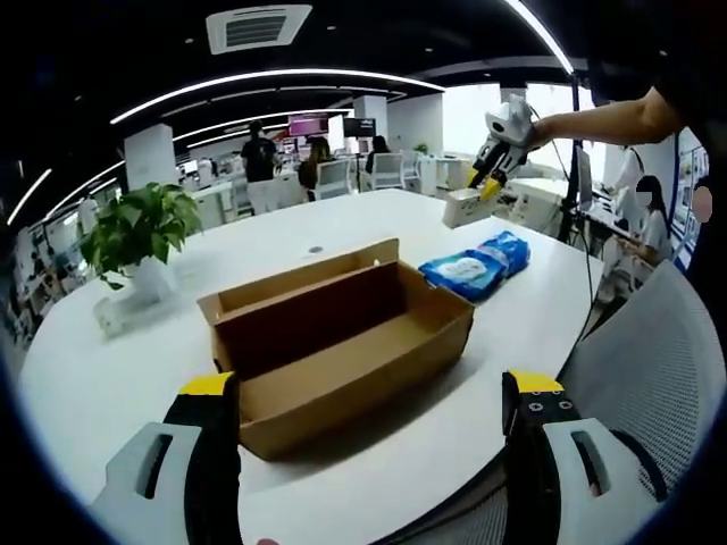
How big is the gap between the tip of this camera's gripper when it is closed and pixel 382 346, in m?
0.217

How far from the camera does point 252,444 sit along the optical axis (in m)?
0.156

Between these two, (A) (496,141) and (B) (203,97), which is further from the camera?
(B) (203,97)

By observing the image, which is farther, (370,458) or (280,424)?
(370,458)

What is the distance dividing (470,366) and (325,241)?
528 mm

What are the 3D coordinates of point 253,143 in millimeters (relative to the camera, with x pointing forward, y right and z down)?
(2221, -1335, -1441)

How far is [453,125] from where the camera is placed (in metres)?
4.821

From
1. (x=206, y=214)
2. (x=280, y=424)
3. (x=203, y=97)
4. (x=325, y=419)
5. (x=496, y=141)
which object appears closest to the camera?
(x=280, y=424)

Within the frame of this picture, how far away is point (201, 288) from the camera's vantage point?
490 millimetres

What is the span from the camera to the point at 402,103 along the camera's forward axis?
577.6 cm

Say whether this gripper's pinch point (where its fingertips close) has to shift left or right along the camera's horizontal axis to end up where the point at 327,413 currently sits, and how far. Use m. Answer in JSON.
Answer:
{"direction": "left", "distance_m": 0.037}

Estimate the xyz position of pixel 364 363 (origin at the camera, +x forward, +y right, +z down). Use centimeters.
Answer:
(30.7, -1.0, 12.6)

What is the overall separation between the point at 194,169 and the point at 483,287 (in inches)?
250.68

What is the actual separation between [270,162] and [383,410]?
2.881m

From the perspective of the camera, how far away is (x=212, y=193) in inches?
96.66

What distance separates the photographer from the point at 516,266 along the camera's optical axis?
478 millimetres

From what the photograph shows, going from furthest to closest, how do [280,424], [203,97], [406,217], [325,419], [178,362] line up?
[203,97] > [406,217] > [178,362] > [325,419] > [280,424]

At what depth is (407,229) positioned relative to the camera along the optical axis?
744mm

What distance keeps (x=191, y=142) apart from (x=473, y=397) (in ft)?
23.620

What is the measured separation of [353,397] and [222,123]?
22.721ft

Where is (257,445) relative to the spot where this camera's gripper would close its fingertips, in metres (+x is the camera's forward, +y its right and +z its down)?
(0.036, -0.104, 0.113)

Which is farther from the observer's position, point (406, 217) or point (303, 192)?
point (303, 192)

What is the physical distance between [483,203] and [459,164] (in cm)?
486.2

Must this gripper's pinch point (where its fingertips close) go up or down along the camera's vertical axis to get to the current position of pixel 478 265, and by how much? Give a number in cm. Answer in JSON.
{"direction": "up", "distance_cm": 6.1}

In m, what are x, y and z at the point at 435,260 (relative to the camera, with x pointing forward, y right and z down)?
(0.476, 0.130, -0.020)

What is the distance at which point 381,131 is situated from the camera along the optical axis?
6326 mm

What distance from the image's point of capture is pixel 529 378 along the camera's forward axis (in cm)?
8.7
